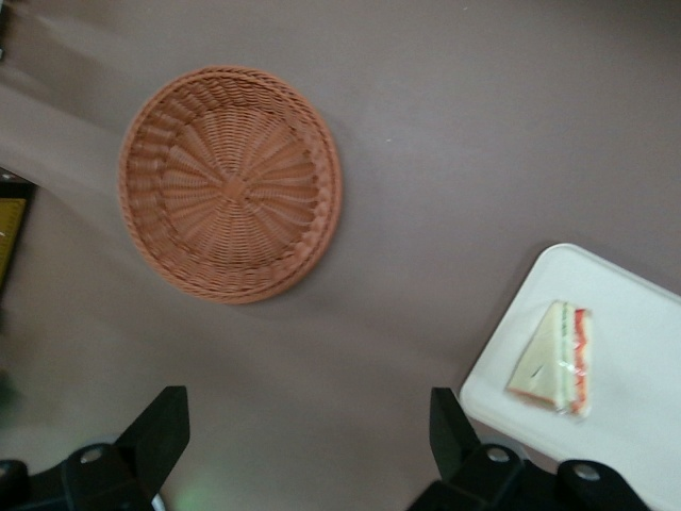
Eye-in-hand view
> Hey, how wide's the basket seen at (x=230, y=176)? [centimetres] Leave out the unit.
28.9
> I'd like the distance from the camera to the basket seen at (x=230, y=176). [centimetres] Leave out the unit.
55.3
